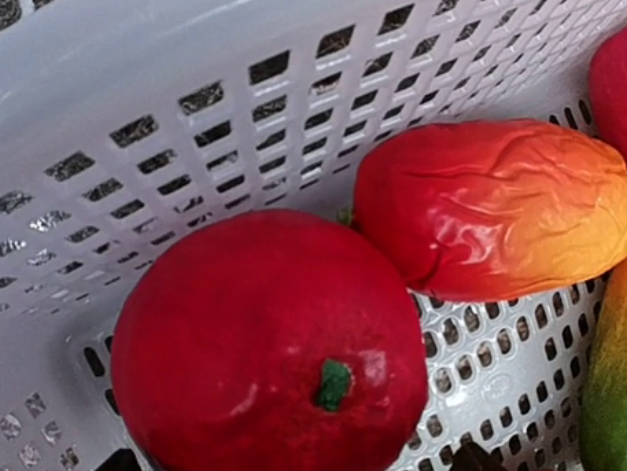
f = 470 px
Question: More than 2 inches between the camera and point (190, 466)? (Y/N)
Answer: Y

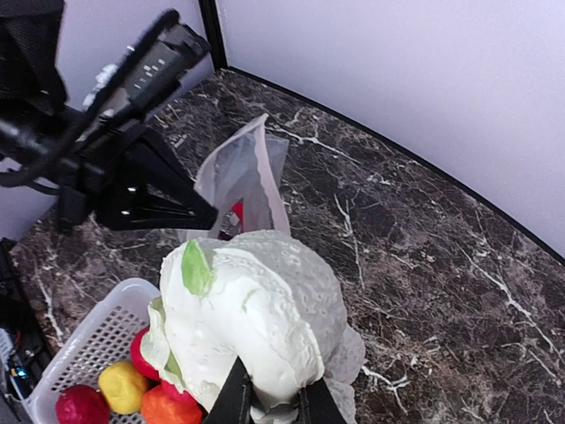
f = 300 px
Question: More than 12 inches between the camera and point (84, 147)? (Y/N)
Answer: N

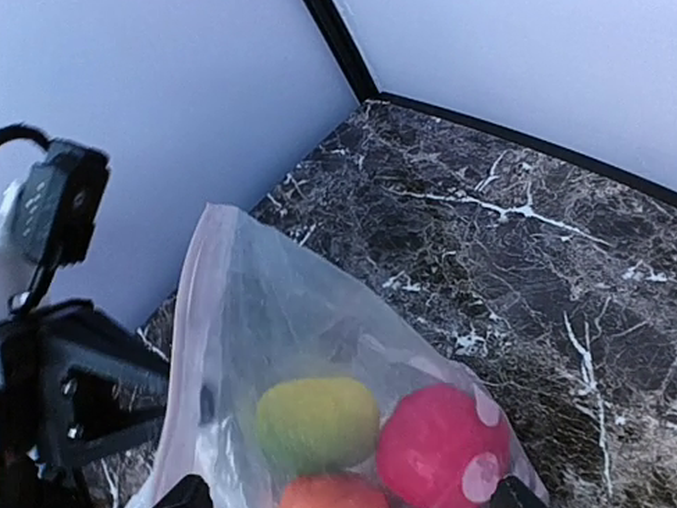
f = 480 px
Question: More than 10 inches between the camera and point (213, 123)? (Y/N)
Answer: Y

